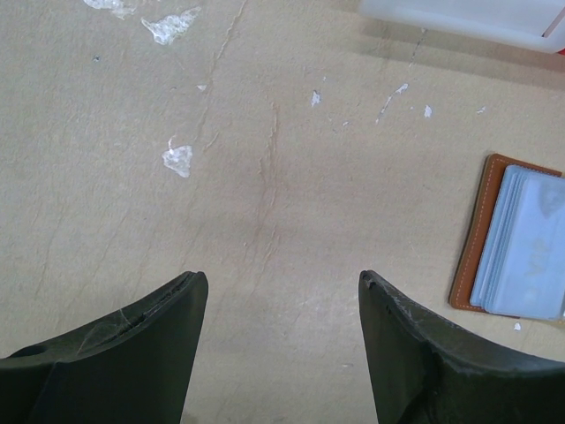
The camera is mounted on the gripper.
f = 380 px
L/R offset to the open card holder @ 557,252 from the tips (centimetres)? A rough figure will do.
Right 18 cm.
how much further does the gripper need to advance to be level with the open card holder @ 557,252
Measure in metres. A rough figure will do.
0.07 m.
